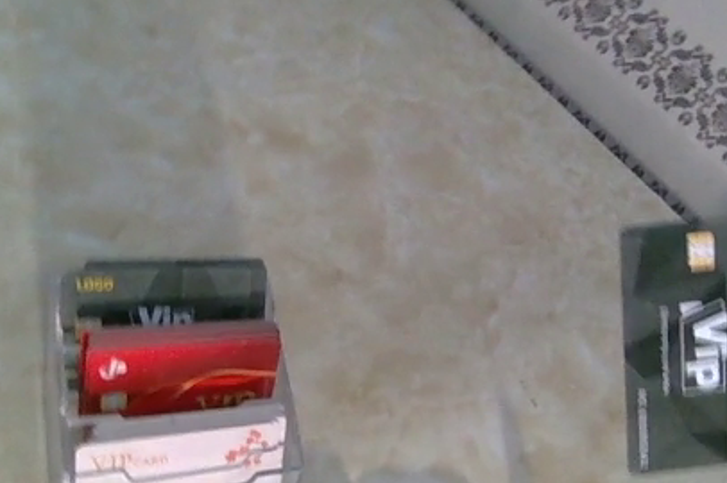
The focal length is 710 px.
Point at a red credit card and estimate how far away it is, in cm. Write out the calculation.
Position in the image: (205, 365)
Edge pixels: (81, 373), (276, 363)
Size in pixels = √((276 - 81)² + (373 - 363)²) = 195 px
Actual size ≈ 8.7 cm
Depth = focal length · actual size / size in pixels = 710 · 8.7 / 195 = 31.7 cm
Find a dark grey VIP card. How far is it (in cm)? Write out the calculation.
Position in the image: (699, 285)
Edge pixels: (697, 226), (706, 464)
Size in pixels = √((706 - 697)² + (464 - 226)²) = 238 px
Actual size ≈ 8.0 cm
Depth = focal length · actual size / size in pixels = 710 · 8.0 / 238 = 23.9 cm
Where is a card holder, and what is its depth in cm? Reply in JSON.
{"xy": [208, 476], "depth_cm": 31.6}
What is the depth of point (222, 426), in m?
0.314
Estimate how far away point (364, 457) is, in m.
0.392
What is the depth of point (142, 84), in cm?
51.0
